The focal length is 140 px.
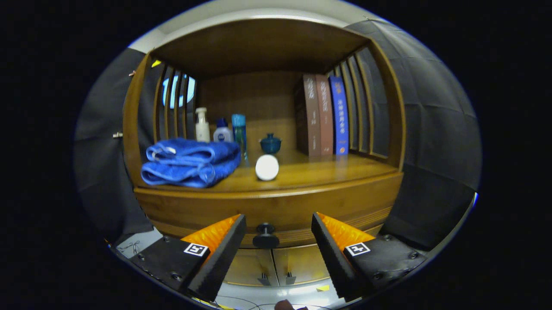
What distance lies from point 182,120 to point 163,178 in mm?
288

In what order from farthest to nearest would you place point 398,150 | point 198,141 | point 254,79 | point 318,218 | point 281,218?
point 254,79
point 198,141
point 398,150
point 281,218
point 318,218

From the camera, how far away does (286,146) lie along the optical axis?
1.723 feet

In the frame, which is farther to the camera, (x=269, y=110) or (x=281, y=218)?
(x=269, y=110)

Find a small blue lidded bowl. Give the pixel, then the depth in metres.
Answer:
(270, 144), 0.406 metres

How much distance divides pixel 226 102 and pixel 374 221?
0.600 meters

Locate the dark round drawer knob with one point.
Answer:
(265, 235)

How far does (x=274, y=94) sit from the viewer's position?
0.475 meters

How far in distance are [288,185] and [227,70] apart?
508mm

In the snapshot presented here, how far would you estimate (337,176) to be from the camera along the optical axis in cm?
21.0

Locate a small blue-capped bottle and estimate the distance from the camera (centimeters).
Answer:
(222, 131), 38.7 centimeters

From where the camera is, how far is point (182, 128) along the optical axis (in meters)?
0.365

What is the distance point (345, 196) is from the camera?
0.172m

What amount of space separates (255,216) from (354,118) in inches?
14.96

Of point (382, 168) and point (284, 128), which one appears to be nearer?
point (382, 168)

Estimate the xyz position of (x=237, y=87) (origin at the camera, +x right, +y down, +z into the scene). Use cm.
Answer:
(-16.0, -32.3, 45.4)

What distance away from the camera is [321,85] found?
32.6cm

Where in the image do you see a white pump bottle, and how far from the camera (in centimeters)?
(202, 125), 36.2 centimeters

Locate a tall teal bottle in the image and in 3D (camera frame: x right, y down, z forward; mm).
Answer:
(239, 131), at (-109, -92, 372)

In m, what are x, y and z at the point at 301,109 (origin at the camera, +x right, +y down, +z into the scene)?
(0.067, -0.176, 0.395)

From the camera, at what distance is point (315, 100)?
0.338m

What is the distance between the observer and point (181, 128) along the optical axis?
361mm
